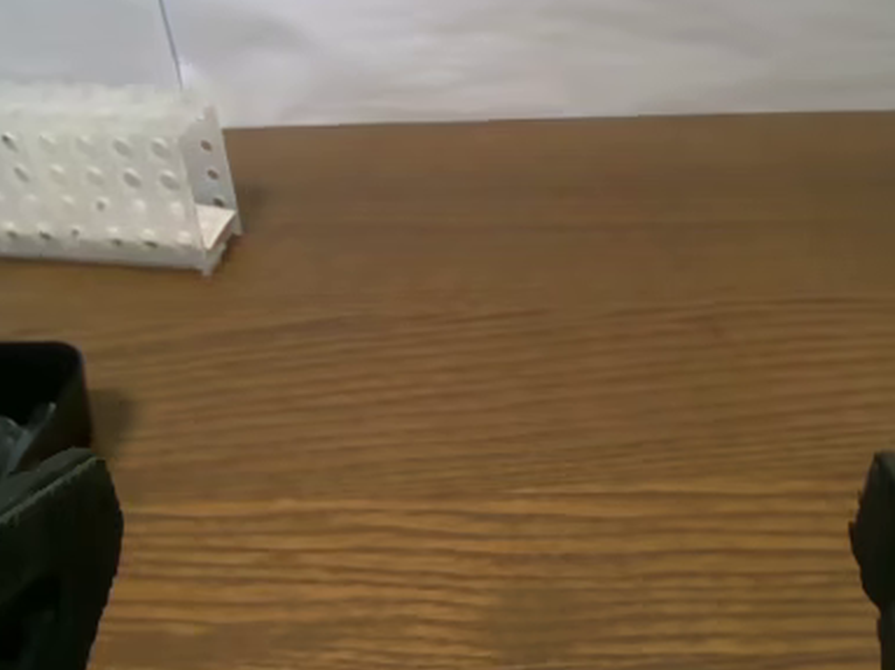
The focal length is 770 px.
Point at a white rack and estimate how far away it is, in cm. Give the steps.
Position in the image: (54, 171)
Opposite edges: (53, 257), (64, 85)
Apparent span = √((64 - 53)² + (257 - 85)²) = 172 px
Actual span ≈ 10.5 cm
Depth = focal length × actual span / apparent span = 770 × 10.5 / 172 = 47.0 cm
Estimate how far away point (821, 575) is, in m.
0.28
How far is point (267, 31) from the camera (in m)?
0.59
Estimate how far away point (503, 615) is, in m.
0.27
